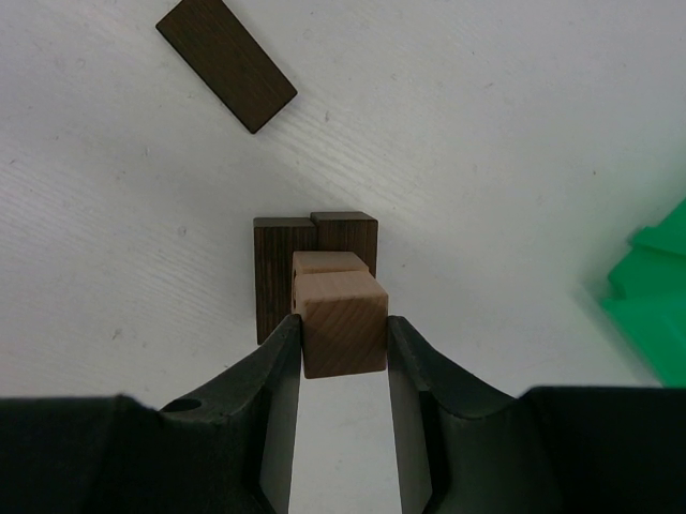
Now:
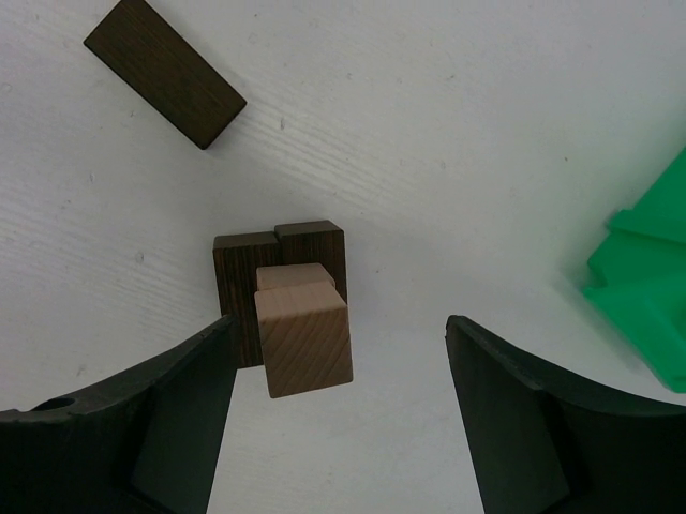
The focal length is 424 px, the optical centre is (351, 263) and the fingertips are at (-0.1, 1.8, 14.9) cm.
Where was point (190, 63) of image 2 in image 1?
[250, 52]
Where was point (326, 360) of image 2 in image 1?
[362, 346]
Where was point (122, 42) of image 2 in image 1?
[191, 28]
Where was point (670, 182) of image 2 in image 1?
out of view
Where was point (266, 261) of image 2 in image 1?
[302, 245]
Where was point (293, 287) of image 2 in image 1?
[333, 273]
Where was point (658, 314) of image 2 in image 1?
[675, 329]
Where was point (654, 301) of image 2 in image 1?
[672, 316]
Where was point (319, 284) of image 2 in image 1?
[359, 272]
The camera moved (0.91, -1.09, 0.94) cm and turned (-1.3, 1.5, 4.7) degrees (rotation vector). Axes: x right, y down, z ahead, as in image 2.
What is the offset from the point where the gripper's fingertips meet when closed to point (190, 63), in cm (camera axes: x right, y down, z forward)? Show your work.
In image 1: (250, 52)
Lens distortion: small
Corrected for the turn = (250, 52) rotated by (1.3, -1.5, -4.7) degrees = (219, 48)
Parallax in x = 219 - 190 = 29 px
Pixels from centre = 219 - 351 = -132 px
Depth = (focal length * move right - pixels from centre * move ahead) / parallax = (424 * 0.91 - (-132) * 0.94) / 29 = (385.84 - (-124.08)) / 29 = 509.92 / 29 = 17.6 cm
Right of the camera: about -6.8 cm
Down from the camera: about -8.5 cm
Offset = (right, down, depth) - fingertips = (-6.8, -8.5, 17.6) - (-0.1, 1.8, 14.9) = (-6.7, -10.3, 2.7) cm
Would the fingertips close on that exact spot? no
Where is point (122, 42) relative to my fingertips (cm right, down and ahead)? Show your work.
In image 1: (191, 28)
Lens distortion: small
Corrected for the turn = (191, 28) rotated by (1.3, -1.5, -4.7) degrees = (156, 27)
Parallax in x = 156 - 122 = 34 px
Pixels from centre = 156 - 351 = -195 px
Depth = (focal length * move right - pixels from centre * move ahead) / parallax = (424 * 0.91 - (-195) * 0.94) / 34 = (385.84 - (-183.3)) / 34 = 569.14 / 34 = 16.7 cm
Right of the camera: about -9.2 cm
Down from the camera: about -8.9 cm
Offset = (right, down, depth) - fingertips = (-9.2, -8.9, 16.7) - (-0.1, 1.8, 14.9) = (-9.1, -10.7, 1.8) cm
Would the fingertips close on that exact spot? no
